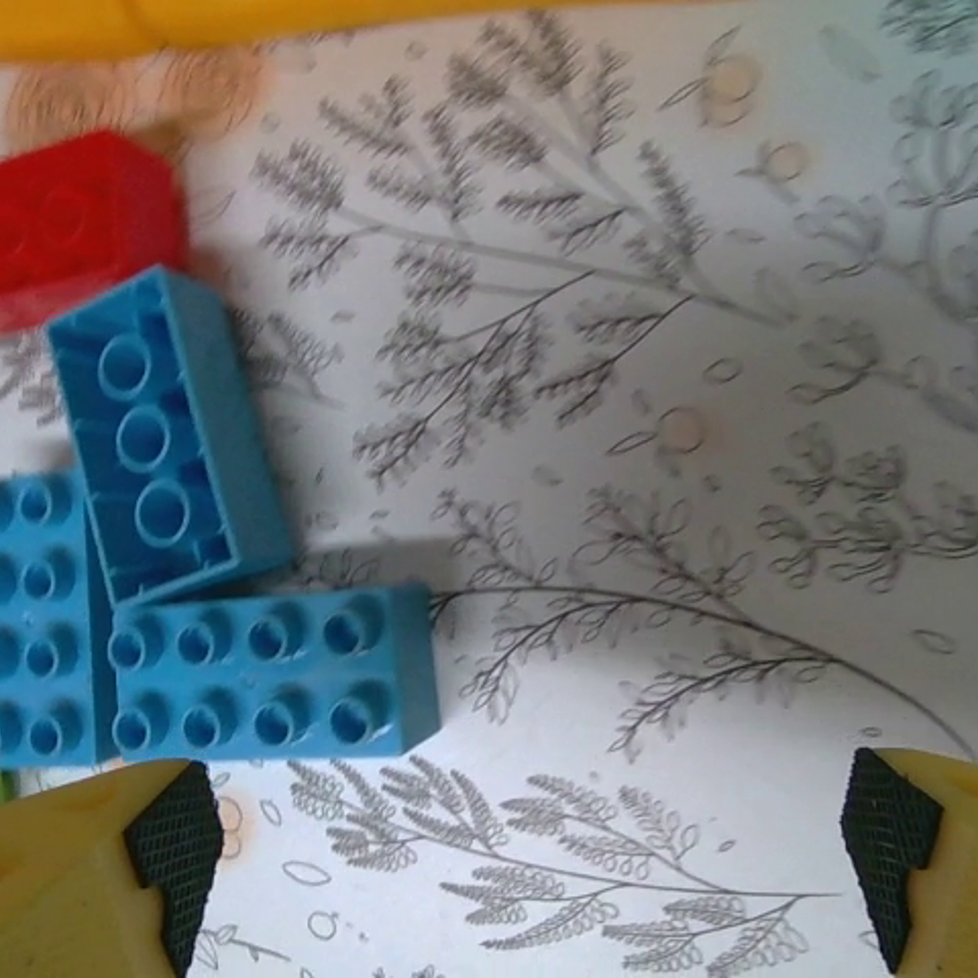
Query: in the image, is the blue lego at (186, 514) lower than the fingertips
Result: no
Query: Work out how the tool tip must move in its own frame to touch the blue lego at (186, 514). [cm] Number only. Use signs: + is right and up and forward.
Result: -6.7, +0.1, +7.1
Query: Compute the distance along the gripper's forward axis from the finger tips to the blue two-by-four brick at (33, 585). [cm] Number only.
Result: 7.4
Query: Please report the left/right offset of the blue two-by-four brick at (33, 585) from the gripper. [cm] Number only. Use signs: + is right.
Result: -10.4
